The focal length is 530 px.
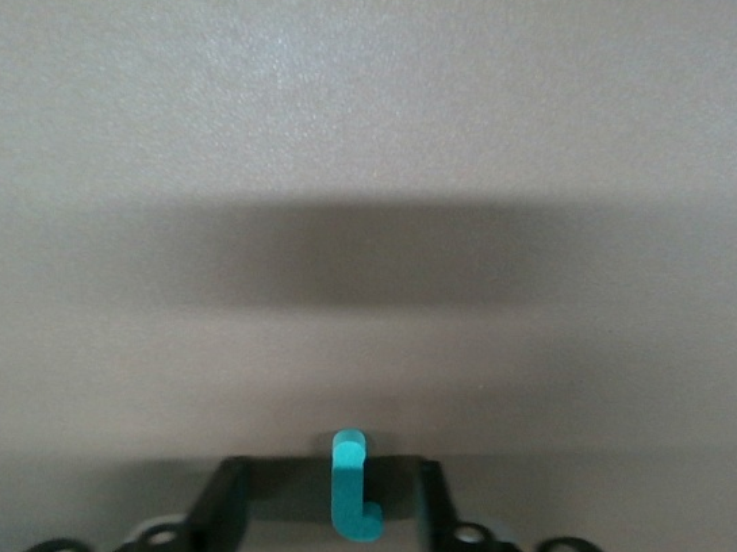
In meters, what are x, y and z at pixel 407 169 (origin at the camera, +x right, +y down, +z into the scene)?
(0.010, -0.027, 0.137)

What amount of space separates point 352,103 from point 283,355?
0.228 feet

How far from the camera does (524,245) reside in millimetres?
141

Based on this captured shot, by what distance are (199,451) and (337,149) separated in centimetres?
9.5

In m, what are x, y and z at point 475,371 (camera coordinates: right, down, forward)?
(0.030, 0.027, 0.148)

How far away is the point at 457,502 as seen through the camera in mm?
157

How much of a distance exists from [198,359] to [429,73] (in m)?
0.10

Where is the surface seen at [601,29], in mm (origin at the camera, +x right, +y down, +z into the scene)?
(58, -61, 131)

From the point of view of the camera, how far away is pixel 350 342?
14.6cm

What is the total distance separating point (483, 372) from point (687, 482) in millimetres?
74

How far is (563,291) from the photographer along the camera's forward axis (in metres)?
0.14

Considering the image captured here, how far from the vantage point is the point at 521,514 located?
0.518 feet

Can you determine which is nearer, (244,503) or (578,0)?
(578,0)

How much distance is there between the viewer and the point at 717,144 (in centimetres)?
13.7

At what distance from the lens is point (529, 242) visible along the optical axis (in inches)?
5.56

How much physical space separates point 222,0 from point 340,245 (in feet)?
0.22

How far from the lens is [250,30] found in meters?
0.13

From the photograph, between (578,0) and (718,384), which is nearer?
(578,0)

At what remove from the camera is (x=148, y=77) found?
5.14 inches
